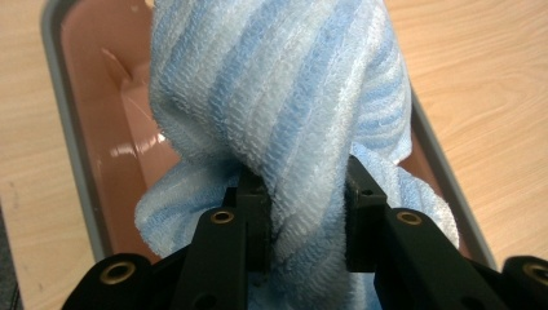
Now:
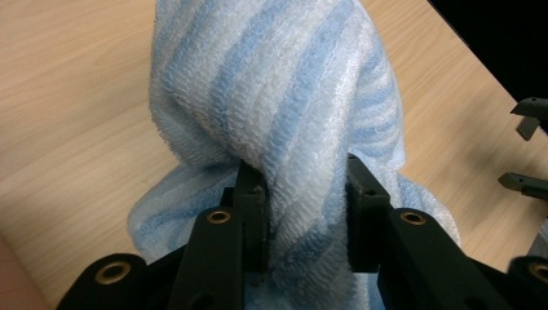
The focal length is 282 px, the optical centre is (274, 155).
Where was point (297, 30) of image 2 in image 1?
moved
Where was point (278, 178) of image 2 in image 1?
moved
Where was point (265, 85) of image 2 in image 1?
moved
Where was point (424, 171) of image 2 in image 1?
out of view
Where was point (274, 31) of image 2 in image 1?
moved
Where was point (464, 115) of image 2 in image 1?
out of view
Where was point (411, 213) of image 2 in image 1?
on the gripper
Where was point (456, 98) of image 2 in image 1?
out of view
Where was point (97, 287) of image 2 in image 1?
on the gripper
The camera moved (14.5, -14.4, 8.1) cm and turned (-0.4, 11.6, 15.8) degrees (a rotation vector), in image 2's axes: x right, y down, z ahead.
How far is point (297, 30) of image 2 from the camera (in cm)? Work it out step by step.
Match in image 1: it moved, so can't triangulate
Estimated depth ≈ 8.6 cm
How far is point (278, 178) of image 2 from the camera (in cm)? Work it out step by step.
Match in image 1: it moved, so can't triangulate
Estimated depth ≈ 8.2 cm
